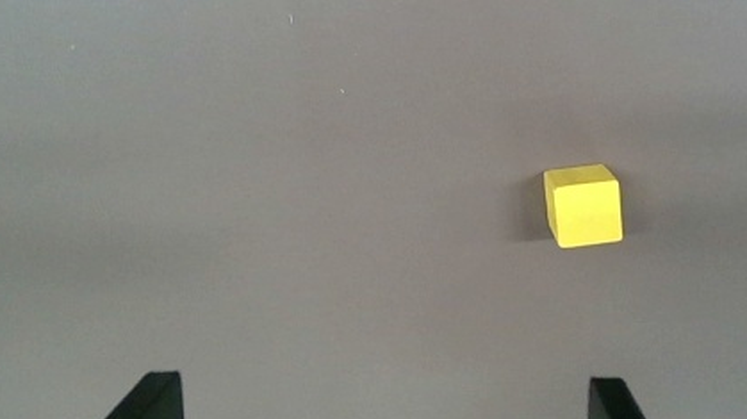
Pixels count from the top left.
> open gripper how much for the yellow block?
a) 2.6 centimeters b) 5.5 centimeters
b)
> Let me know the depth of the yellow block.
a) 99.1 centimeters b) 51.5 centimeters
b)
